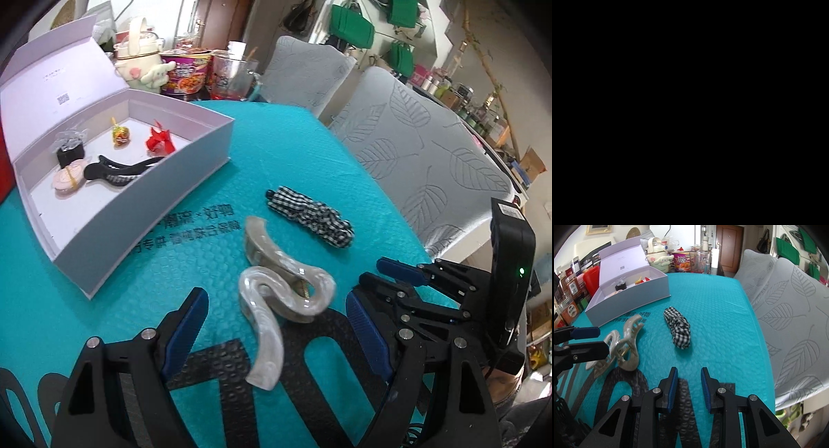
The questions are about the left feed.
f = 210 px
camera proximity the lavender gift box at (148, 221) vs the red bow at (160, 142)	the lavender gift box
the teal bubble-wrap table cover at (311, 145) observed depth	0.313 m
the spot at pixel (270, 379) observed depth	0.099 m
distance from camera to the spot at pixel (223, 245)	0.179 m
